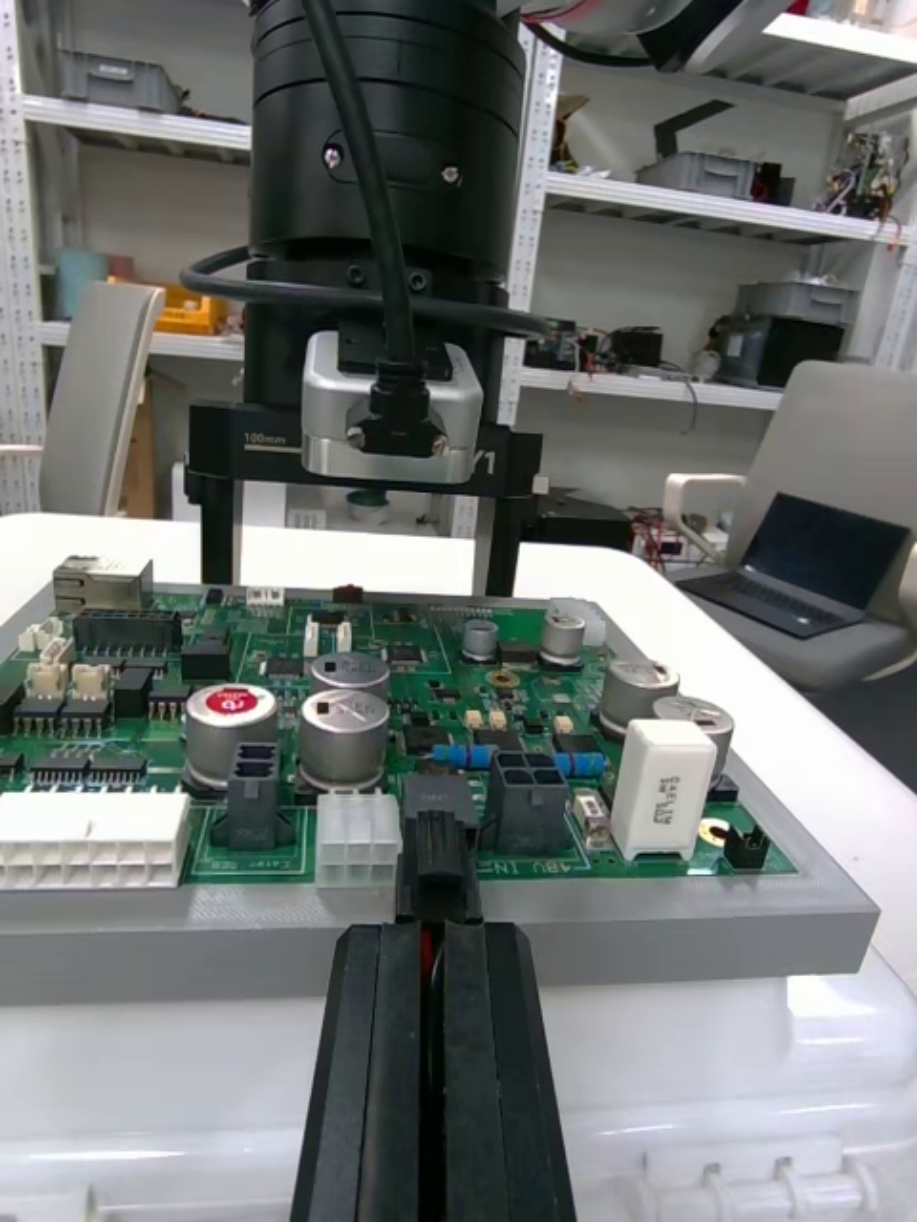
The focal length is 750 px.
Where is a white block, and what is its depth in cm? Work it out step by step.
Position in the image: (652, 781)
Endpoints: (647, 855), (676, 720)
Size in the image = sqrt((676 - 647)**2 + (855 - 720)**2) = 138 px
Real size ~ 2.6 cm
Distance from the camera = focal length * real size / size in the image = 750 * 2.6 / 138 = 14.1 cm
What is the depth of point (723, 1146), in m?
0.139
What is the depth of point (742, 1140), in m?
0.140
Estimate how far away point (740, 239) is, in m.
2.797
